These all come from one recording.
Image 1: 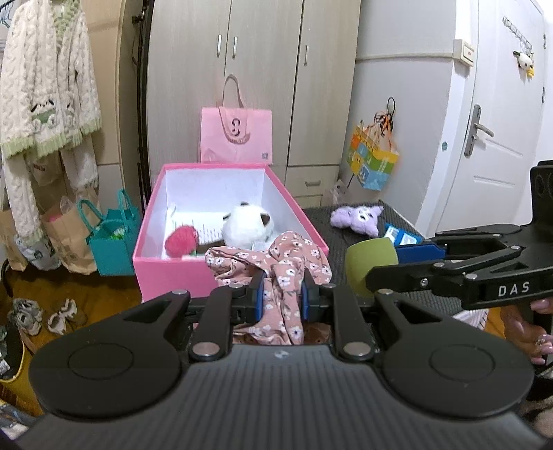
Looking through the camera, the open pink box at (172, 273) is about 228 mm away.
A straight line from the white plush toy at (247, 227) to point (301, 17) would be 1139 mm long.
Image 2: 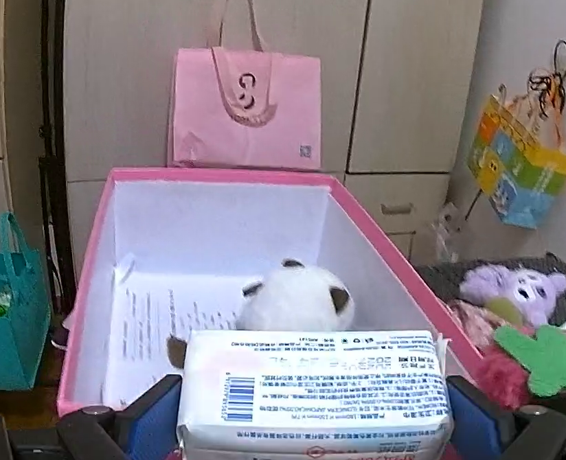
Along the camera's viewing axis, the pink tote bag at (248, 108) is 1046 mm out.
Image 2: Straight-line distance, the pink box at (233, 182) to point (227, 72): 656 mm.
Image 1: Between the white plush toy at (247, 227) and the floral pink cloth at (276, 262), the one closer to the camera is the floral pink cloth.
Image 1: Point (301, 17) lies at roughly 981 mm from the camera.
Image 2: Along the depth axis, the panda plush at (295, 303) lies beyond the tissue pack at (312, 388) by 220 mm.
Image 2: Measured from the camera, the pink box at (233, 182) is 452 mm away.
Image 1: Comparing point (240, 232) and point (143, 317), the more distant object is point (240, 232).
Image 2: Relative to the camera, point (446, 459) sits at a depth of 246 mm.
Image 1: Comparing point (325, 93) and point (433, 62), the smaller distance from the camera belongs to point (433, 62).
